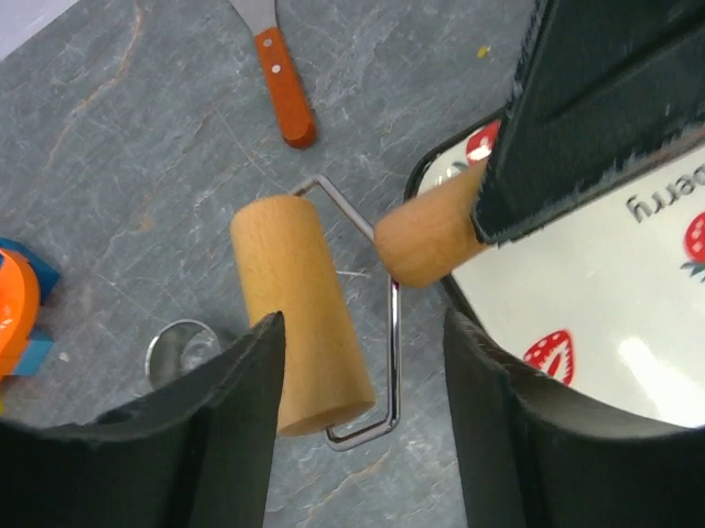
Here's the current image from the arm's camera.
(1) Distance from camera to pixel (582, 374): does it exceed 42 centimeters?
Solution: No.
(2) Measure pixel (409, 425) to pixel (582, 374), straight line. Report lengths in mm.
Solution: approx 111 millimeters
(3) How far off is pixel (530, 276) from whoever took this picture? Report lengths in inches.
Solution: The depth is 11.8 inches.
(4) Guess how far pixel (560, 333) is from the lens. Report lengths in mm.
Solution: I'd estimate 288 millimeters.
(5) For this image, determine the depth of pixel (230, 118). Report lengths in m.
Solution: I'd say 0.401 meters.
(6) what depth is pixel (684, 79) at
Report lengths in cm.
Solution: Depth: 10.5 centimeters.
